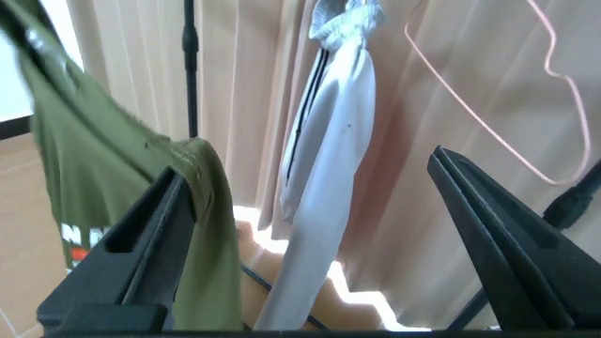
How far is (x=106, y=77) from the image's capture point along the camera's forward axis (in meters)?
1.253

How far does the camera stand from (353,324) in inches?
39.18

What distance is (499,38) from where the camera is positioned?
58.2 cm

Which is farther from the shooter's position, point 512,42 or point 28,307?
point 28,307

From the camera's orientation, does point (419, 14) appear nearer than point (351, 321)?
Yes

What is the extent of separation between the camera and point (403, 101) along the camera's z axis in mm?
731

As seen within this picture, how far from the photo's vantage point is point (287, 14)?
2.420ft

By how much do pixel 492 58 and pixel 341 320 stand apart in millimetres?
854

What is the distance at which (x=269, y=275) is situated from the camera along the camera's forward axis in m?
1.069

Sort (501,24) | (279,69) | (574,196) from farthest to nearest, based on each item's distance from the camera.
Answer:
(279,69) > (501,24) > (574,196)

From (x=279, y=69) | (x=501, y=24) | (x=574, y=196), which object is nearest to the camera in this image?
(x=574, y=196)

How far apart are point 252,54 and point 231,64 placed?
95mm

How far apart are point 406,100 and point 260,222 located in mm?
723

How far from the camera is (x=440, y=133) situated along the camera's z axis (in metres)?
0.725

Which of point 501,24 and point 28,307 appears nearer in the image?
point 501,24

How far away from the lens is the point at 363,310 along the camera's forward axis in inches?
40.50

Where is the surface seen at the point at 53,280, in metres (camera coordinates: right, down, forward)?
(-0.805, 0.375, 0.994)

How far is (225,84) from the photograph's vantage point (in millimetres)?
949

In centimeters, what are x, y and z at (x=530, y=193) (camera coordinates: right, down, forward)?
(52.9, 6.3, 68.9)

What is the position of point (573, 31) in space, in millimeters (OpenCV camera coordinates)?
(478, -234, 528)

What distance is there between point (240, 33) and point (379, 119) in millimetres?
430

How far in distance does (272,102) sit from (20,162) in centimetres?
126.3

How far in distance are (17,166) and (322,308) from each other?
1.436 m
